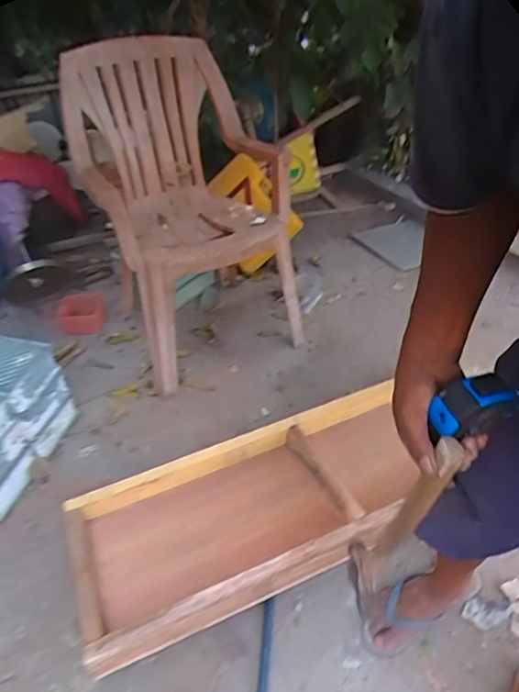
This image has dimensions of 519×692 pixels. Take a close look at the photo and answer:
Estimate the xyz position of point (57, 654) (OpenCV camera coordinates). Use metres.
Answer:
(-0.404, 0.616, 1.034)

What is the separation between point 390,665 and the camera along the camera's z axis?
1.004 meters

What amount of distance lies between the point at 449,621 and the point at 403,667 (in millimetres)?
139

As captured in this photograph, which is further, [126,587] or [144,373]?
[144,373]

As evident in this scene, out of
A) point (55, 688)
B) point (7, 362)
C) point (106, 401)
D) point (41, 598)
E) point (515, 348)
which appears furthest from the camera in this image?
point (106, 401)

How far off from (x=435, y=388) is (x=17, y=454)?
1099 millimetres

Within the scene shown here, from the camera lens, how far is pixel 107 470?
137.2cm

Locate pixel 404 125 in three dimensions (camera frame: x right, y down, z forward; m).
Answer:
(0.690, -1.047, 2.458)

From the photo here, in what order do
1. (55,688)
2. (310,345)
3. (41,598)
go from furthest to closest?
(310,345)
(41,598)
(55,688)

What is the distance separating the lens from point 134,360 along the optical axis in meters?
1.661

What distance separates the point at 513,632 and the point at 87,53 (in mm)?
1613

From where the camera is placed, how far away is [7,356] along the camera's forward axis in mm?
1352

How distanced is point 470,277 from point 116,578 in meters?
0.943

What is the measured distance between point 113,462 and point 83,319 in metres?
0.620

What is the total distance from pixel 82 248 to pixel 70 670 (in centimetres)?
154.6

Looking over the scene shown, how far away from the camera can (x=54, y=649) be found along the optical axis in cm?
104.1

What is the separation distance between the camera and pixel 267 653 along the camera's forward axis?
1017 millimetres

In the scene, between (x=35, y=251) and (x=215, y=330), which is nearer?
(x=215, y=330)

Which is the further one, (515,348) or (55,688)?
(55,688)

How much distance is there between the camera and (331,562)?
3.594 ft

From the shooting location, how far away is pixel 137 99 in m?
1.467

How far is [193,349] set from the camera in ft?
5.468

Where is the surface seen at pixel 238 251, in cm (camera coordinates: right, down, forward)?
(-5.6, -25.3, 139.7)
